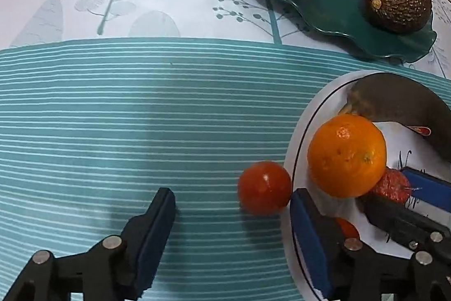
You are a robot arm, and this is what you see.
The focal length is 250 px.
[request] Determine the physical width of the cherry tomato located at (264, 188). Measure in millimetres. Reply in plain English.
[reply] The cherry tomato located at (264, 188) is approximately 26 millimetres in width.
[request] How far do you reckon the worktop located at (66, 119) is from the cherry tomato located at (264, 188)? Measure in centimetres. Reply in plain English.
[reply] The segment joining the worktop located at (66, 119) and the cherry tomato located at (264, 188) has a length of 12.2 centimetres.
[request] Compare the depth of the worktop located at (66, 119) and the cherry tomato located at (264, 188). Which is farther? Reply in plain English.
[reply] Of the pair the worktop located at (66, 119) and the cherry tomato located at (264, 188), the one farther out is the worktop.
